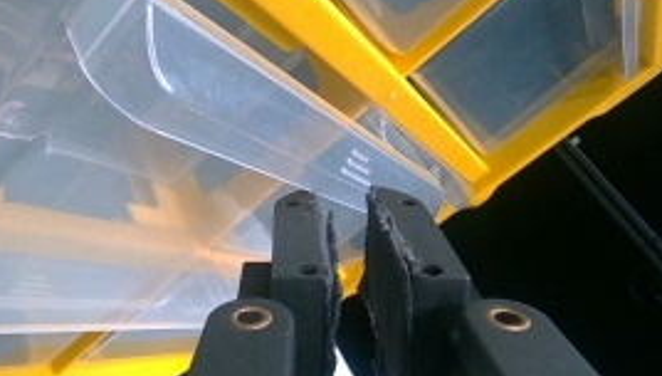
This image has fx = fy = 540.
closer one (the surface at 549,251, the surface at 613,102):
The surface at 613,102
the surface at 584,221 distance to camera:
1.48 m
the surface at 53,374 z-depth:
0.22 m
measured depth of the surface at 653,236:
1.39 m
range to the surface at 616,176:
1.58 m
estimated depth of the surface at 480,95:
0.23 m
